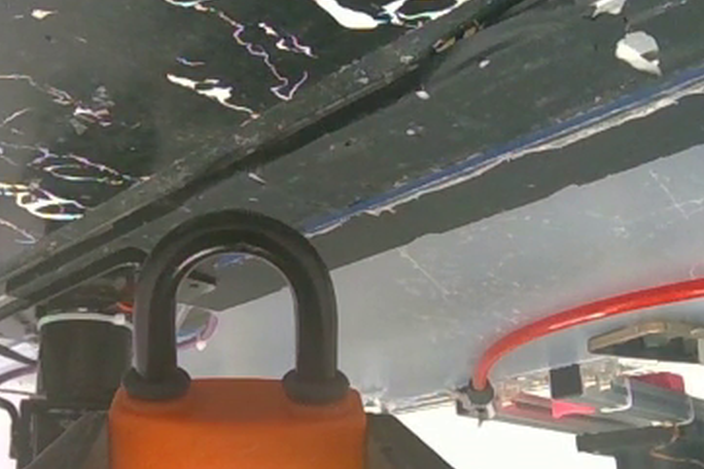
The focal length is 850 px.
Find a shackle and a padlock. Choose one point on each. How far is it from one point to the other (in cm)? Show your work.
Shackle: at (232, 230), depth ≈ 13.3 cm
Padlock: at (238, 450), depth ≈ 13.3 cm
Offset across the image ≈ 3.5 cm
Depth offset = 13.3 − 13.3 = 0.0 cm
Straight-line distance = √(offset across the image² + depth offset²) = √(3.5² + 0.0²) = 3.5 cm
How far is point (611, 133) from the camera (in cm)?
34.7
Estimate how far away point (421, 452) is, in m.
0.119
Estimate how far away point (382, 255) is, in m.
0.484
